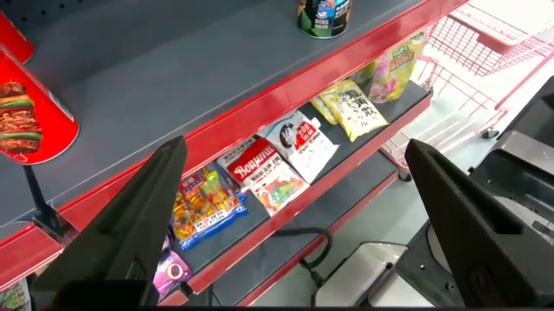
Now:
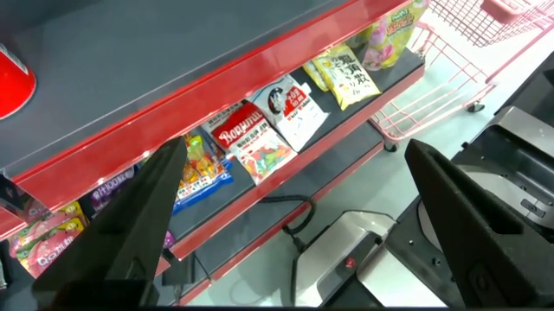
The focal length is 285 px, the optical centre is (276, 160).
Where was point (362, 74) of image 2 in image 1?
[369, 107]
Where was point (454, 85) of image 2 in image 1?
[465, 112]
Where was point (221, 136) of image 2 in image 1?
[236, 171]
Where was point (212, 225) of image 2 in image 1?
[228, 258]
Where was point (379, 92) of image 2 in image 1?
[387, 123]
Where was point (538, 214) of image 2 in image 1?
[551, 236]
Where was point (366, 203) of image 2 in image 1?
[384, 234]
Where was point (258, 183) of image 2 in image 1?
[272, 215]
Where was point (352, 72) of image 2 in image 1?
[359, 105]
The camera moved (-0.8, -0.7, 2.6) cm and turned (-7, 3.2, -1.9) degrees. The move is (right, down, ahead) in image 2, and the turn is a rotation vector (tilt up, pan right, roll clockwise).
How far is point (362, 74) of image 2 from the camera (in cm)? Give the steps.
In image 1: (369, 107)
Lens distortion: small
Without the rotation = (369, 107) rotated by (7, -3.2, 1.9) degrees = (356, 74)
Shift in x = 356 - 362 = -6 px, too small to triangulate
Depth by eye ≈ 78.6 cm
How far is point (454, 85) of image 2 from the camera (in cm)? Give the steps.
In image 1: (465, 112)
Lens distortion: small
Without the rotation = (465, 112) rotated by (7, -3.2, 1.9) degrees = (450, 84)
Shift in x = 450 - 454 = -4 px, too small to triangulate
Depth by eye ≈ 143.5 cm
